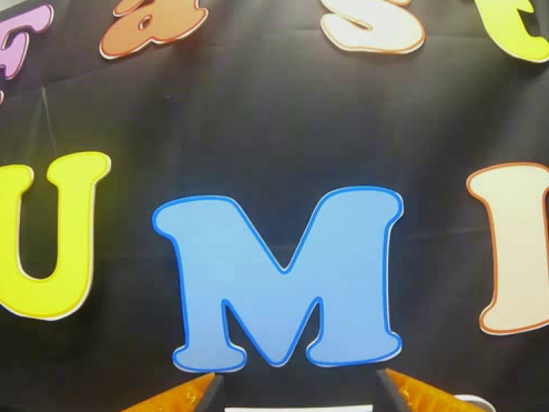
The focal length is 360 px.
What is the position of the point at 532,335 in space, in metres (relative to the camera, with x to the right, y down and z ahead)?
(0.419, 0.234, 0.429)

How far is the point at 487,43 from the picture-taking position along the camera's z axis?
0.544 meters

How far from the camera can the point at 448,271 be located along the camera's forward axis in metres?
0.466

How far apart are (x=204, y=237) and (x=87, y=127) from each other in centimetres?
30.6

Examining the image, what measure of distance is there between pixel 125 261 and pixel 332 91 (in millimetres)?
435

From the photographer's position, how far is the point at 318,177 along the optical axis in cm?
50.7

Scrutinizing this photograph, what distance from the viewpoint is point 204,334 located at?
1.525ft

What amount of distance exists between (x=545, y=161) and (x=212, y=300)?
0.606 metres

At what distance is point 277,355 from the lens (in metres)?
0.455

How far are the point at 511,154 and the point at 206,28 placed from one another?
23.68 inches

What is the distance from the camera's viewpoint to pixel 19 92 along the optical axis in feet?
1.737

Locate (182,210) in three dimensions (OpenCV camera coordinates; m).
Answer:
(-0.132, 0.006, 0.499)

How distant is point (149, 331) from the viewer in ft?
1.568

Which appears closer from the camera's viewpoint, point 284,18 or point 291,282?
point 291,282

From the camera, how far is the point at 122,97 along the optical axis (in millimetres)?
550

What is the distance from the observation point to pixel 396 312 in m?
0.460

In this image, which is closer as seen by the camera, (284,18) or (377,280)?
(377,280)

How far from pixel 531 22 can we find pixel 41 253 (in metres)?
1.118

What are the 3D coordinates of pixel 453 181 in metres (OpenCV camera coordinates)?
(0.270, -0.046, 0.493)

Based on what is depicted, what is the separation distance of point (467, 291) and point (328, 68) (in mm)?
457
